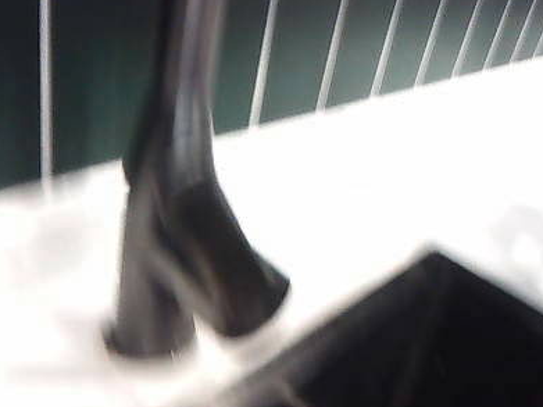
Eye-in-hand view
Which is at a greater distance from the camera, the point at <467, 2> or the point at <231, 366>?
point at <467, 2>
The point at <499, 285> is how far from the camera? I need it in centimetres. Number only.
45.2
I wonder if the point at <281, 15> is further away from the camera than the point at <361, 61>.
no
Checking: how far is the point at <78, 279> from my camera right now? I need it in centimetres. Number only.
37.2
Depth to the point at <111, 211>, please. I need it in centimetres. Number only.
36.9
